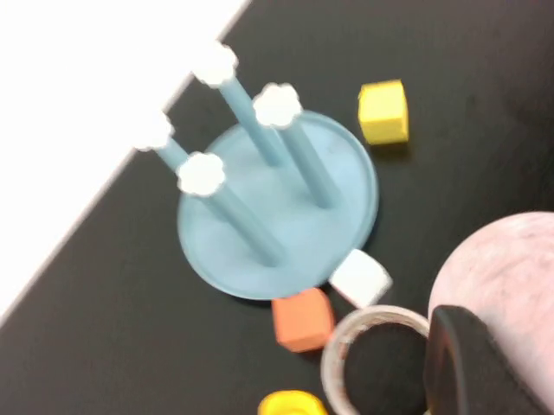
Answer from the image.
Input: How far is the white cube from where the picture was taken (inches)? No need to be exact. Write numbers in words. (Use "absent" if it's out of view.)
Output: Sixteen inches
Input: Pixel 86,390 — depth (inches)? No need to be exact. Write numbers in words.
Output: Seventeen inches
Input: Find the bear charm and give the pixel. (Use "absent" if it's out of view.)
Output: absent
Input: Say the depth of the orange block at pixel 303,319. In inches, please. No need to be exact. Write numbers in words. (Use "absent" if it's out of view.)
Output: Fifteen inches
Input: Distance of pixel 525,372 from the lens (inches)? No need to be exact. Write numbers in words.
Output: Four inches
